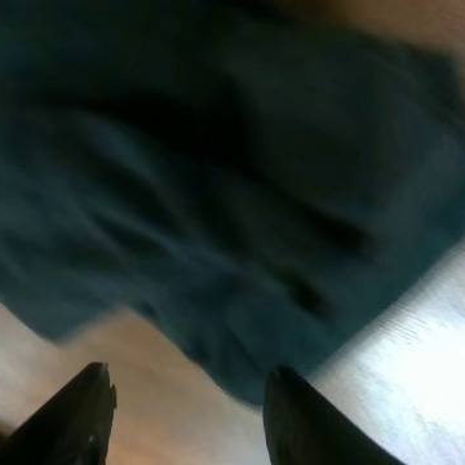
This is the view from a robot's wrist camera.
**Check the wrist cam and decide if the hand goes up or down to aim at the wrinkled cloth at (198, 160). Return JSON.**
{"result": "up"}

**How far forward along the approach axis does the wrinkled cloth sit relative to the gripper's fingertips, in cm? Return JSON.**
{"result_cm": 11.3}

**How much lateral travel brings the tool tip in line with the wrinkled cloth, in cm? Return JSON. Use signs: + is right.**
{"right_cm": 0.4}

